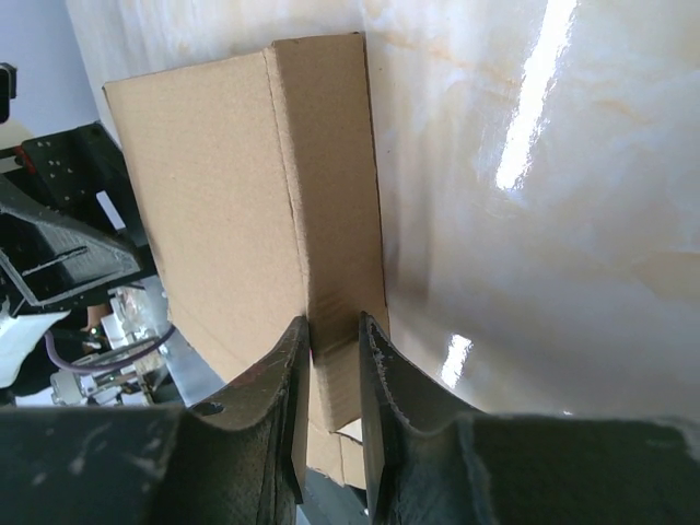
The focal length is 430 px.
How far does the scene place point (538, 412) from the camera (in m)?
0.12

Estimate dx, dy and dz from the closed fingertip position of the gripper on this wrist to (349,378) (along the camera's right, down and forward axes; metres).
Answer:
(0.004, 0.021, 0.007)

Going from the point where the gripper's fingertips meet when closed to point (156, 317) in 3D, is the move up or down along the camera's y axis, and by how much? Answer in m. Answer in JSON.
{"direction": "down", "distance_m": 0.072}

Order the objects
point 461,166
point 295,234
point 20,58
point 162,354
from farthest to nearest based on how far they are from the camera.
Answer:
1. point 162,354
2. point 20,58
3. point 295,234
4. point 461,166

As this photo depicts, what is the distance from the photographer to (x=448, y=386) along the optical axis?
144mm

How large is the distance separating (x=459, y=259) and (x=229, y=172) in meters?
0.09

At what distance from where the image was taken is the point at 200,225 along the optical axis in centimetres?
19.6

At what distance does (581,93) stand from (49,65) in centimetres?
73.8

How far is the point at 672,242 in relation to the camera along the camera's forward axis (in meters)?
0.08

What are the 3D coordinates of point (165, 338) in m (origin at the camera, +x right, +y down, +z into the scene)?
(-0.209, 0.082, 0.483)

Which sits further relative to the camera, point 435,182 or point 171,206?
point 171,206

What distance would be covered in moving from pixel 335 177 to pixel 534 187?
0.189ft

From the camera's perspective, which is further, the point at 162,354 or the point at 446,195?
the point at 162,354

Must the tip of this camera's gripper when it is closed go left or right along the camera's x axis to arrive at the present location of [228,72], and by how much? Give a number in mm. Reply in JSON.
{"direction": "left", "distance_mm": 34}

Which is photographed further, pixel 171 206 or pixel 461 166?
pixel 171 206

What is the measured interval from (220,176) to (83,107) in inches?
25.12

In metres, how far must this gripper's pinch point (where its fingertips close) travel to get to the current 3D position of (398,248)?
0.03

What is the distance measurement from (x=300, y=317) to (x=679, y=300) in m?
0.10

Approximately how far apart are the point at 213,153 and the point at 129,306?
84.6cm

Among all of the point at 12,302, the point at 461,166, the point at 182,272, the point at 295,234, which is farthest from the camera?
the point at 12,302

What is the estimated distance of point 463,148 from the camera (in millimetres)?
106

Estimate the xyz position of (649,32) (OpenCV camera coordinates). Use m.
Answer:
(0.048, -0.038, 0.068)

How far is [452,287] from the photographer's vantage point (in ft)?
0.41

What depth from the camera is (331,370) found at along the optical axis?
15.0cm

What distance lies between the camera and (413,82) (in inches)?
4.41

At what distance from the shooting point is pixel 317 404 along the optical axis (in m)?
0.16

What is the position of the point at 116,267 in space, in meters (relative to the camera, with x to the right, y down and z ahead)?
(-0.148, 0.001, 0.270)
